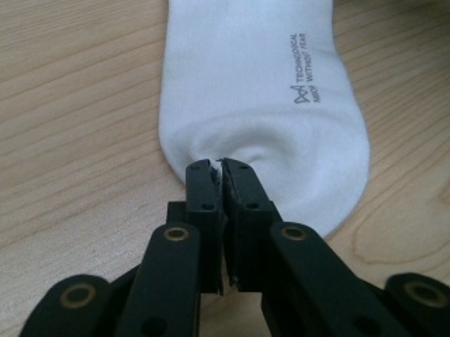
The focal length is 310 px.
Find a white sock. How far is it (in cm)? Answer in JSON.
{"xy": [259, 106], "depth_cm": 10.9}
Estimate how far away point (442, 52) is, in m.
0.144
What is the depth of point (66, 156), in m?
0.121
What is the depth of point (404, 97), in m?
0.133
